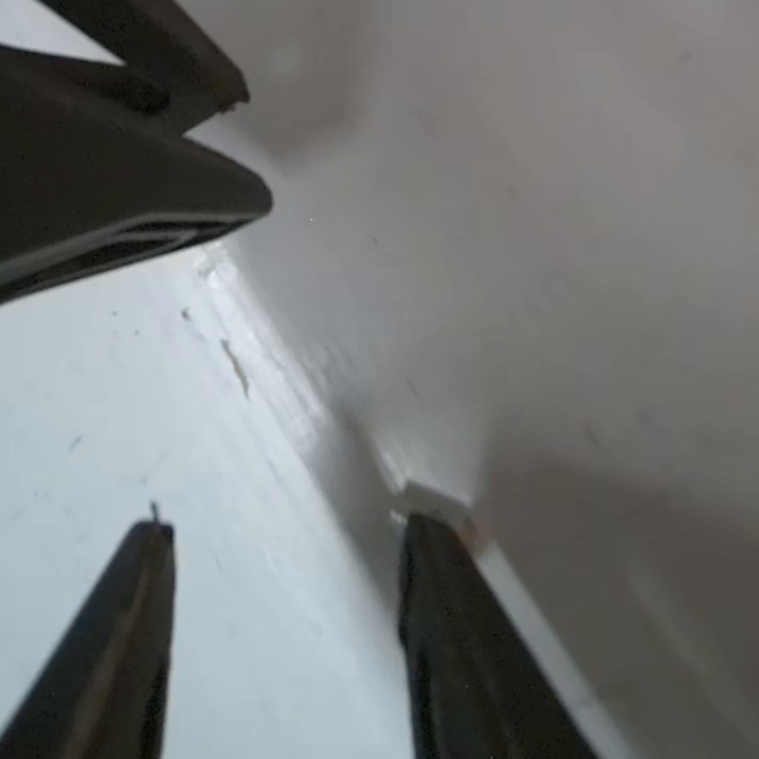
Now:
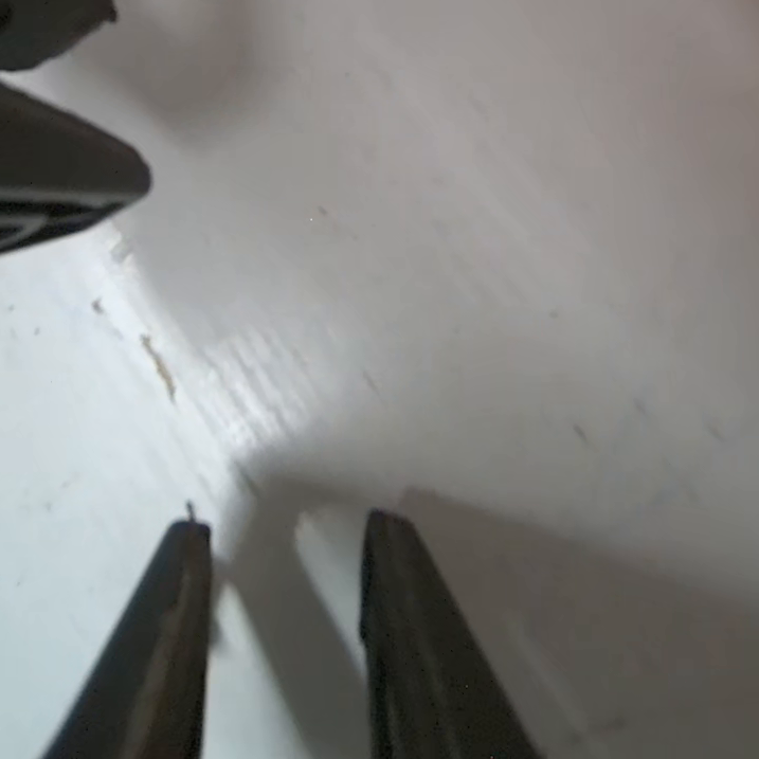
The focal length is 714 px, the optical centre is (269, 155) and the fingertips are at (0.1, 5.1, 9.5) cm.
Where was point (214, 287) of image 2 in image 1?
[288, 299]
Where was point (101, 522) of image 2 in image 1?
[185, 494]
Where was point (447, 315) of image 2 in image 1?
[478, 331]
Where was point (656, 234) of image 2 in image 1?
[659, 267]
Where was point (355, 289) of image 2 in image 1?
[401, 305]
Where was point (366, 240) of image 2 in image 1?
[412, 267]
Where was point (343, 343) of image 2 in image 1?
[389, 352]
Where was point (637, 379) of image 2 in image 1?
[642, 389]
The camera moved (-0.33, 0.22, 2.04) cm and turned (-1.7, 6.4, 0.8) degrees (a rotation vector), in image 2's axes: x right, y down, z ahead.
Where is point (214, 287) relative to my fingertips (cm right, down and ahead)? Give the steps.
Same point in image 1: (288, 299)
Lens distortion: small
Without the rotation = (288, 299) rotated by (1.7, -6.4, -0.8) degrees = (210, 278)
Parallax in y = 278 - 287 = -9 px, too small to triangulate
Depth ≈ 10.3 cm
Right of the camera = (x - centre x) · depth / focal length = (214 - 269) · 10.3 / 714 = -0.8 cm
Down from the camera = (y - centre y) · depth / focal length = (287 - 155) · 10.3 / 714 = 1.9 cm
Offset = (right, down, depth) - fingertips = (-0.8, 1.9, 10.3) - (0.1, 5.1, 9.5) = (-0.9, -3.2, 0.8) cm
Between the fingers? no
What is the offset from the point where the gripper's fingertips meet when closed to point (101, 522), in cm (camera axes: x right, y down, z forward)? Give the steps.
Same point in image 1: (185, 494)
Lens distortion: small
Without the rotation = (185, 494) rotated by (1.7, -6.4, -0.8) degrees = (109, 476)
Parallax in y = 476 - 522 = -46 px
Pixels from centre = 476 - 155 = 321 px
Depth = (focal length · move down - pixels from centre · move ahead) / parallax = (714 · 0.22 - 321 · 2.04) / (-46) = (157.08 - 654.84) / (-46) = -497.76 / (-46) = 10.8 cm
Right of the camera ≈ -2.6 cm
Down from the camera ≈ 5.2 cm
Offset = (right, down, depth) - fingertips = (-2.6, 5.2, 10.8) - (0.1, 5.1, 9.5) = (-2.7, 0.1, 1.3) cm
Between the fingers? maybe
